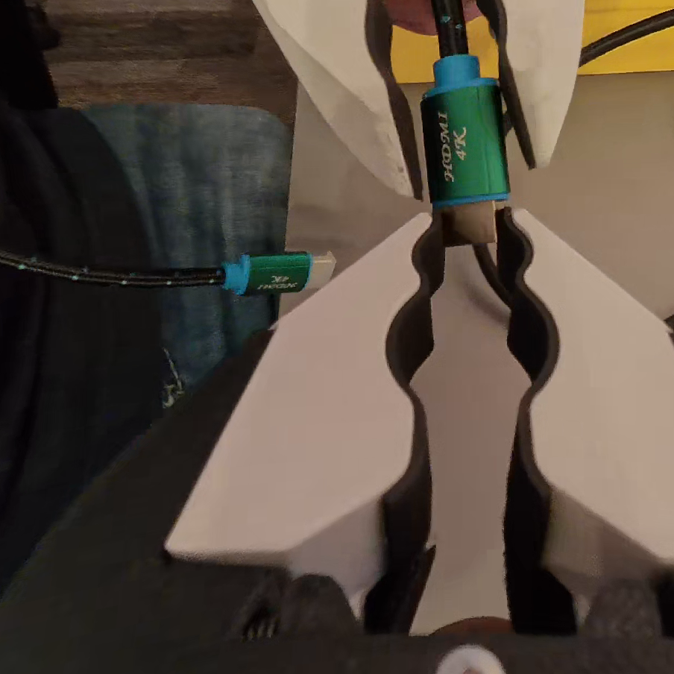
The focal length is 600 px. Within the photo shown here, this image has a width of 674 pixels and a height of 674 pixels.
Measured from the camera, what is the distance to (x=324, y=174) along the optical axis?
338 millimetres

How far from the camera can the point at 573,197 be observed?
30.6 cm

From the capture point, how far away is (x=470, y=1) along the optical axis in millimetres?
181

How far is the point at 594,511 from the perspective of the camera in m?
0.07

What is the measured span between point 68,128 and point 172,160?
0.06m

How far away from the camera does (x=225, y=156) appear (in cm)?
37.6

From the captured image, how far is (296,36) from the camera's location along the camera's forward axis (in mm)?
127

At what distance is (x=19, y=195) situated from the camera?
0.32 m

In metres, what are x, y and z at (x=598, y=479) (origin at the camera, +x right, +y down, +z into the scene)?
(0.032, 0.017, 0.069)

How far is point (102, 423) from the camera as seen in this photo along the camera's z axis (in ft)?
0.93

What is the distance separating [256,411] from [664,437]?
0.05 m

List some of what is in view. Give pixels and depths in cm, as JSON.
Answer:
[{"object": "green HDMI plug", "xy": [464, 146], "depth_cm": 12.5}]

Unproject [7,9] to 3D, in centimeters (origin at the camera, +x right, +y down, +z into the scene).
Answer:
(-22.3, -23.5, 46.0)
